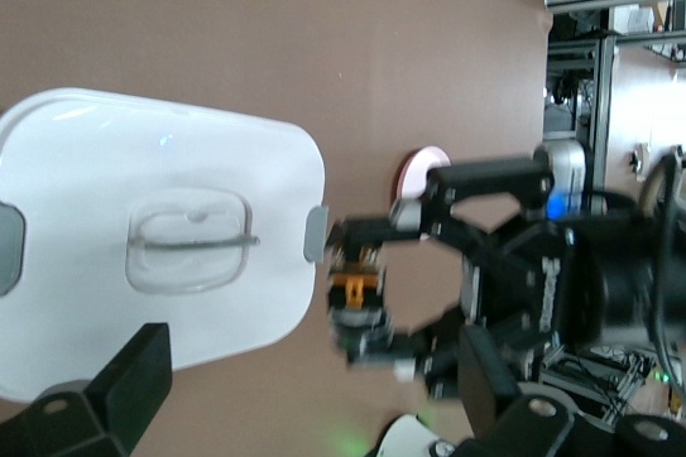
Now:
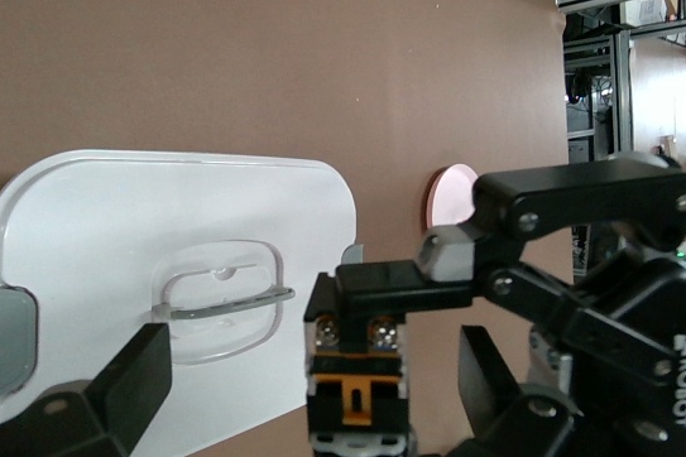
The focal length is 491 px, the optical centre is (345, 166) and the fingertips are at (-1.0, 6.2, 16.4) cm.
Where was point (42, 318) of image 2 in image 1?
[28, 235]
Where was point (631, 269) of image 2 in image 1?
[520, 223]
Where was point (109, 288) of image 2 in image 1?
[90, 216]
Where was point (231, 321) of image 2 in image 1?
[200, 260]
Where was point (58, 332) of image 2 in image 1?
[42, 249]
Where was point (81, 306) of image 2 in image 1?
[64, 229]
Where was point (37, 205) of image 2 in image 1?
[30, 135]
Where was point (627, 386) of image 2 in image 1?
[514, 291]
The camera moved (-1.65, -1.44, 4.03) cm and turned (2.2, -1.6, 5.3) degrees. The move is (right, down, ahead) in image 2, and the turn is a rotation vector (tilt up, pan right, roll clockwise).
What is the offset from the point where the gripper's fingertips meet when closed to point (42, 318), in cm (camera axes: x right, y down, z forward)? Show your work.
Match in image 1: (28, 235)
Lens distortion: small
With the camera's turn undone = (28, 235) rotated by (-2.2, 1.6, -5.3) degrees = (53, 281)
Disparity in y = 281 − 318 = -37 px
Pixels from centre = 281 − 166 = 115 px
Depth = (focal length × move down − pixels from centre × move ahead) ÷ disparity = (491 × (-1.44) − 115 × 4.03) ÷ (-37) = (-707.04 − 463.45) ÷ (-37) = -1170.49 ÷ (-37) = 31.6 cm
Right of the camera ≈ -19.7 cm
Down from the camera ≈ 9.9 cm
Offset = (right, down, depth) − fingertips = (-19.7, 9.9, 31.6) − (-1.0, 6.2, 16.4) = (-18.7, 3.7, 15.2) cm
Between the fingers? no
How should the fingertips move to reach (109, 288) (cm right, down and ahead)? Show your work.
Match in image 1: (90, 216)
Lens distortion: small
With the camera's turn undone = (90, 216) rotated by (-2.2, 1.6, -5.3) degrees = (112, 257)
Disparity in y = 257 − 288 = -31 px
Pixels from centre = 257 − 166 = 91 px
Depth = (focal length × move down − pixels from centre × move ahead) ÷ disparity = (491 × (-1.44) − 91 × 4.03) ÷ (-31) = (-707.04 − 366.73) ÷ (-31) = -1073.77 ÷ (-31) = 34.6 cm
Right of the camera = (x − centre x) × depth ÷ focal length = (109 − 345) × 34.6 ÷ 491 = -16.6 cm
Down from the camera = (y − centre y) × depth ÷ focal length = (288 − 166) × 34.6 ÷ 491 = 8.6 cm
Offset = (right, down, depth) − fingertips = (-16.6, 8.6, 34.6) − (-1.0, 6.2, 16.4) = (-15.6, 2.4, 18.2) cm
Between the fingers? no
